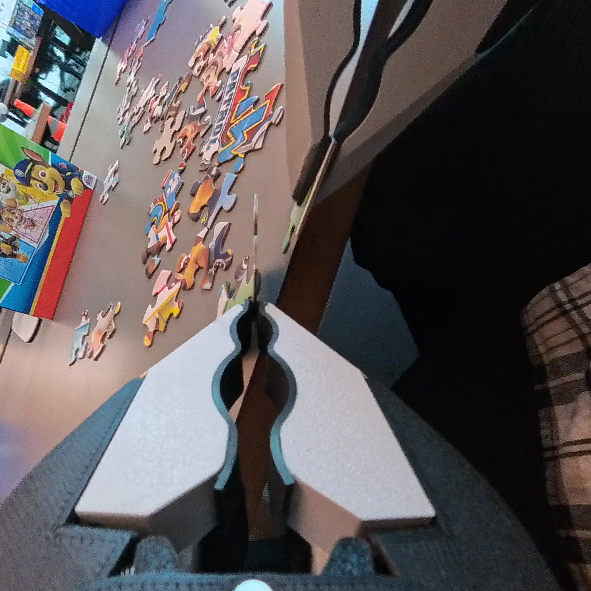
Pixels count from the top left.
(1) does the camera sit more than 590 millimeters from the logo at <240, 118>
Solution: Nope.
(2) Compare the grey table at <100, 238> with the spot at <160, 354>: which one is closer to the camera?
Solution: The spot at <160, 354>.
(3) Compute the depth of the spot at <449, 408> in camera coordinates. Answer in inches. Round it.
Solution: 9 inches.
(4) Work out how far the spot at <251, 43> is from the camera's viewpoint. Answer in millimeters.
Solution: 265 millimeters.
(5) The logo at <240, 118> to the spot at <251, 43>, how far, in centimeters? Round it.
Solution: 6 centimeters.
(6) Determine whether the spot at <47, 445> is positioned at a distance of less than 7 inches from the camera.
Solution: Nope.
